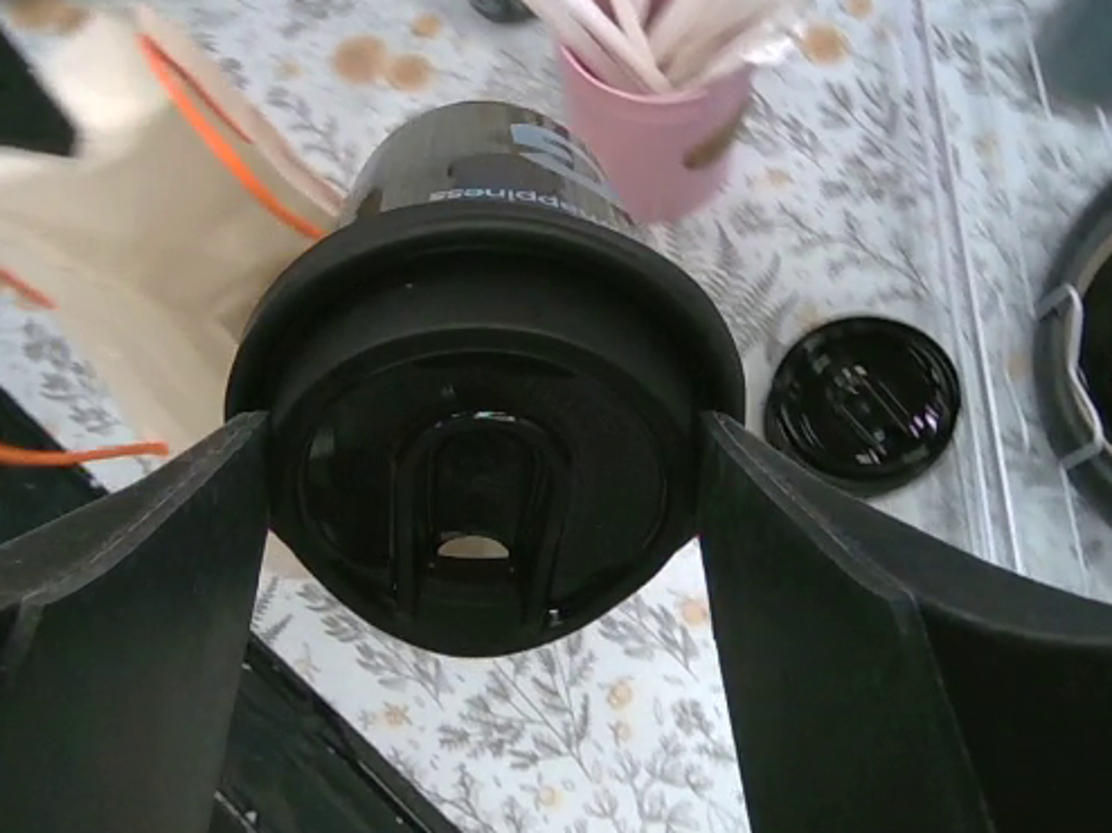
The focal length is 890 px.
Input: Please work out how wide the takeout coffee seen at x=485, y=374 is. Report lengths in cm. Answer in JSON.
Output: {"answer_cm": 7.7}
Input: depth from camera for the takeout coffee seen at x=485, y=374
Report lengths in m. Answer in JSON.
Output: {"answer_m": 0.132}
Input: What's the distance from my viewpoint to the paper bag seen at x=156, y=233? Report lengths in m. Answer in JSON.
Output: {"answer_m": 0.403}
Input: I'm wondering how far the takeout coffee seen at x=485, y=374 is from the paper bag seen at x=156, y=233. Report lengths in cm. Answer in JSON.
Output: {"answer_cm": 31.5}
